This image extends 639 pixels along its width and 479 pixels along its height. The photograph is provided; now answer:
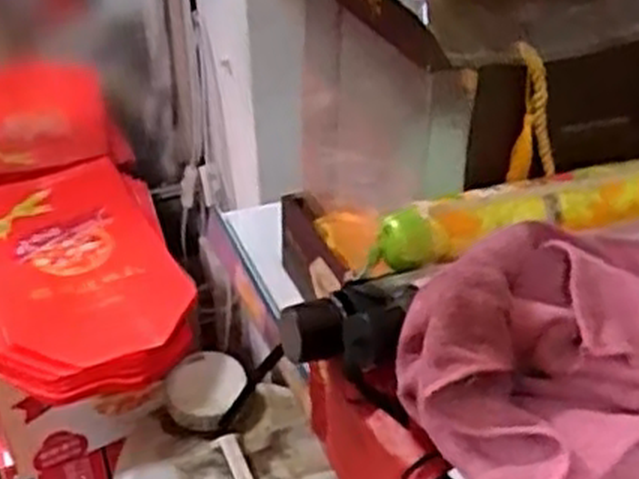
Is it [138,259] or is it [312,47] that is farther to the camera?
[138,259]

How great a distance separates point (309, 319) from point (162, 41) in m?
1.572

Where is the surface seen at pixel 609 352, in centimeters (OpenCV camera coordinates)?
(14.1, 5.5, 43.8)

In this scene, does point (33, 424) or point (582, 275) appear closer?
point (582, 275)

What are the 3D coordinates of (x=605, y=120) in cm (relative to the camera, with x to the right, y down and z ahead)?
(20.4, -8.5, 63.8)

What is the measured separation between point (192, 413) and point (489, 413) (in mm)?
627

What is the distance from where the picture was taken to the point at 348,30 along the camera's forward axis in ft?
2.772

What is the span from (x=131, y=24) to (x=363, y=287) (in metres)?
1.572

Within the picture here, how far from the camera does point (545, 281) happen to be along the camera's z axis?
481mm

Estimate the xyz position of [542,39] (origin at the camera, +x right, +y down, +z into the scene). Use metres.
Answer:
(0.137, -0.123, 0.546)

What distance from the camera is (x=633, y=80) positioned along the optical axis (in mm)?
631

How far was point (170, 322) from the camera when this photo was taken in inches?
40.87

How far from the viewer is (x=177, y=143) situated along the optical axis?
1458 mm

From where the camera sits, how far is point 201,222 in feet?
4.551

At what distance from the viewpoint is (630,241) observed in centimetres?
55.9

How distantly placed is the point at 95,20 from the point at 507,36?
160.9 cm

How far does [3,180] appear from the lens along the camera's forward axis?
1.275m

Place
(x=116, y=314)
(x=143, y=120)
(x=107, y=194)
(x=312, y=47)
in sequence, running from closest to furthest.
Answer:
(x=312, y=47) → (x=116, y=314) → (x=107, y=194) → (x=143, y=120)

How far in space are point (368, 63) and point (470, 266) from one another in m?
0.467

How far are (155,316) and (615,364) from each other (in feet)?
2.271

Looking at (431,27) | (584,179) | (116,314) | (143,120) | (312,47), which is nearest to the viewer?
(431,27)

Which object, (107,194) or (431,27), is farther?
(107,194)

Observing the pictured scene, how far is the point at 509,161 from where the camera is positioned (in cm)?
63.1
